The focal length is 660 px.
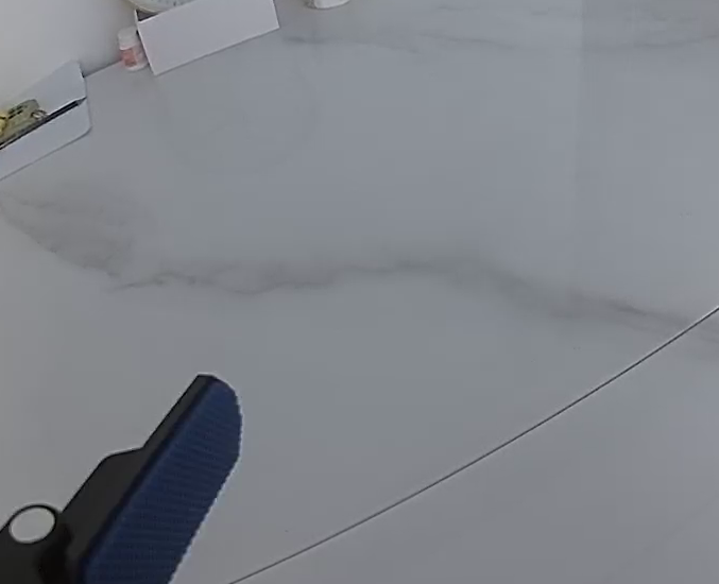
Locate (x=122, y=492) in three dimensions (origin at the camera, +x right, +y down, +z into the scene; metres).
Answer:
(-0.033, 0.027, 0.083)

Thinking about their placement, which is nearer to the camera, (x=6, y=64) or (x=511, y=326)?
(x=511, y=326)

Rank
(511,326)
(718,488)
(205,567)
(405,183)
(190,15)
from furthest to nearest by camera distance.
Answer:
(190,15)
(405,183)
(511,326)
(205,567)
(718,488)

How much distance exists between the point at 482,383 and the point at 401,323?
0.085m

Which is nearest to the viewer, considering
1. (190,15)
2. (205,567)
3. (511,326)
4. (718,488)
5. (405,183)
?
(718,488)

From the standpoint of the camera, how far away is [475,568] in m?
0.381

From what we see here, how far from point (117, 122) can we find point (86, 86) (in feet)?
0.502

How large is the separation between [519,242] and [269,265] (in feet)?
0.722

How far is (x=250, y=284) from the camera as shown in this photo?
57.0 centimetres

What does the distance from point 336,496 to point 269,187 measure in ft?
1.092

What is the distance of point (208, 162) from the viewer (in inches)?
27.35

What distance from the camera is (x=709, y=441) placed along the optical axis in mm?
391

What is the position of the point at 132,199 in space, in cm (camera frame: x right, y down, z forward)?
(-25.2, -9.4, 68.4)

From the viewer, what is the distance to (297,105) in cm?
73.4

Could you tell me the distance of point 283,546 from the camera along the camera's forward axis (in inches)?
16.37

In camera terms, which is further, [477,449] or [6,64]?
[6,64]

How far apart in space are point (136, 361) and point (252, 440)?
0.139 metres

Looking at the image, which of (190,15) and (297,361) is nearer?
(297,361)

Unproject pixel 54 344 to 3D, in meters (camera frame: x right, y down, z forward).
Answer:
(-0.289, 0.055, 0.569)

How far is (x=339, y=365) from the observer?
499 millimetres

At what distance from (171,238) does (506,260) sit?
0.324 meters

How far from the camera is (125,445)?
489 mm

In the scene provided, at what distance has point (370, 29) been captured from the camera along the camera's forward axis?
2.711ft
